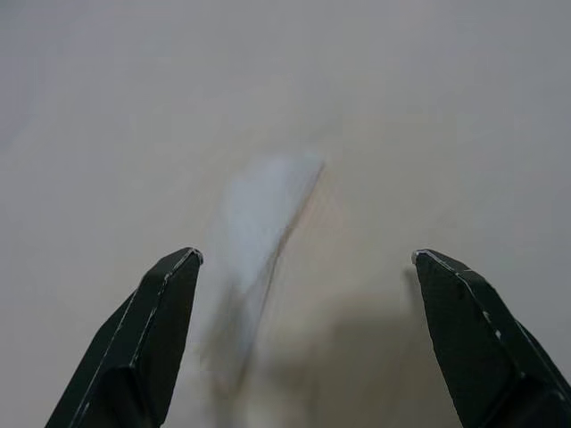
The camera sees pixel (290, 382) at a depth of 5.1 inches.
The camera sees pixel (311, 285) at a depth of 5.6 inches.
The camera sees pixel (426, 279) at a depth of 4.0 inches.
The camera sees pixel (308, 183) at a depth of 6.5 inches.
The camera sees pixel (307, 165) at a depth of 6.7 inches.
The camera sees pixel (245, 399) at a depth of 5.2 inches.
